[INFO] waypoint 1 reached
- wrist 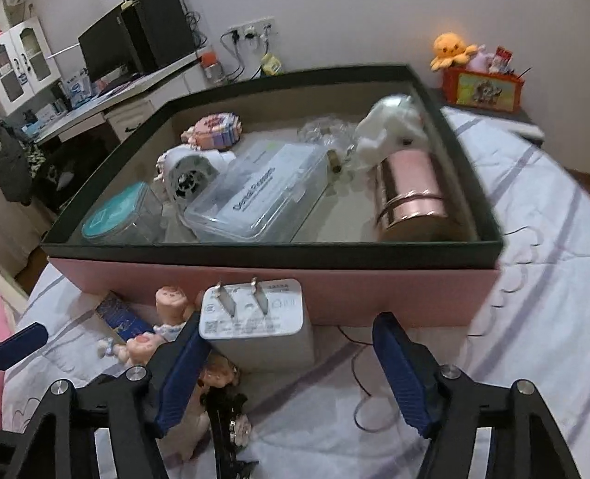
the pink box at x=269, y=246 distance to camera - 10 centimeters
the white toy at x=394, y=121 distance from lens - 17 centimeters
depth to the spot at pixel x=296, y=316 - 10 centimeters
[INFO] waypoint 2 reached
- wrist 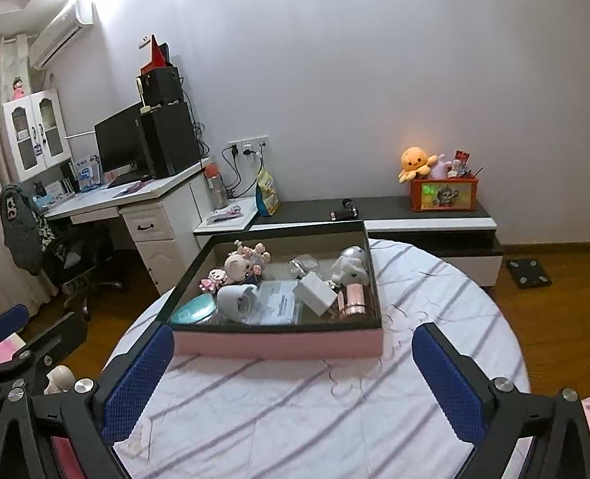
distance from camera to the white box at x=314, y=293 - 35 centimeters
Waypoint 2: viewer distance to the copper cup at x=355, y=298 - 33 centimeters
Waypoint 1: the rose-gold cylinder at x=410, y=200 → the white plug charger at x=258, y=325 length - 9 centimeters
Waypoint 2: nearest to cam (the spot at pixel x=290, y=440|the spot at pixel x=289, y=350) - the spot at pixel x=290, y=440
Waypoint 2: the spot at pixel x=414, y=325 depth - 32 centimeters
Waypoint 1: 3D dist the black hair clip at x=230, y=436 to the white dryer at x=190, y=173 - 16 centimeters
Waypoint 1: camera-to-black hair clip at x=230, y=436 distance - 10 centimeters
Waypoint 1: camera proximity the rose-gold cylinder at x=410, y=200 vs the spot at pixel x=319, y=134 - the rose-gold cylinder at x=410, y=200
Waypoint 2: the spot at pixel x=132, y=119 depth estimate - 142 centimeters
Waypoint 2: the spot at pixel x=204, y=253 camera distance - 49 centimeters
